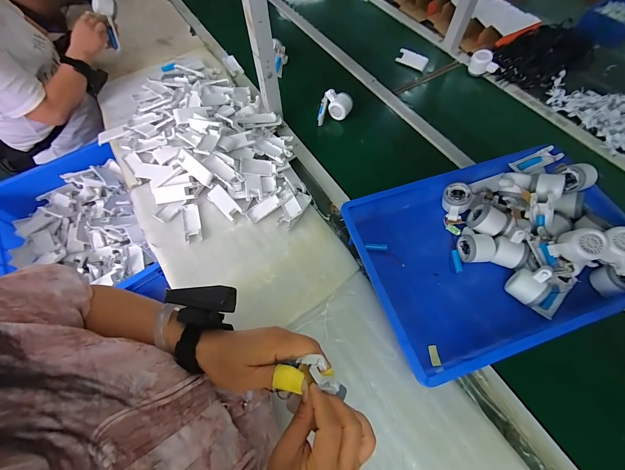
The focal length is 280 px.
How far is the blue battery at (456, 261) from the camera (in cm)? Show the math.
Edges: (453, 249), (459, 272)
Real span ≈ 5.2 cm
Span in the image = √((459 − 453)² + (272 − 249)²) = 24 px
Distance = focal length × real span ÷ span in the image = 280 × 5.2 ÷ 24 = 60.7 cm
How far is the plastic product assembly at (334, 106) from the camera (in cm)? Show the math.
Edges: (318, 125), (350, 96)
Real span ≈ 12.7 cm
Span in the image = √((350 − 318)² + (125 − 96)²) = 43 px
Distance = focal length × real span ÷ span in the image = 280 × 12.7 ÷ 43 = 82.7 cm
